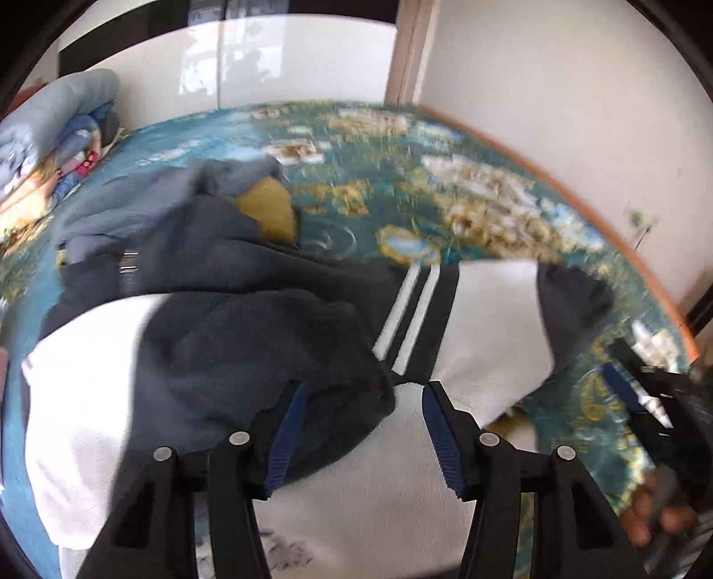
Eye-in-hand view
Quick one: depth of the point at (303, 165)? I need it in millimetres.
435 millimetres
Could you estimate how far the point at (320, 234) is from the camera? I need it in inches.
12.0 inches
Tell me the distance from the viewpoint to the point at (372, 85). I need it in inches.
49.7 inches
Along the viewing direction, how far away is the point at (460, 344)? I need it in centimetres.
22.6 centimetres
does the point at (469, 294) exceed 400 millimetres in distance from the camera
no
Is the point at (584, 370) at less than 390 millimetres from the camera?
yes
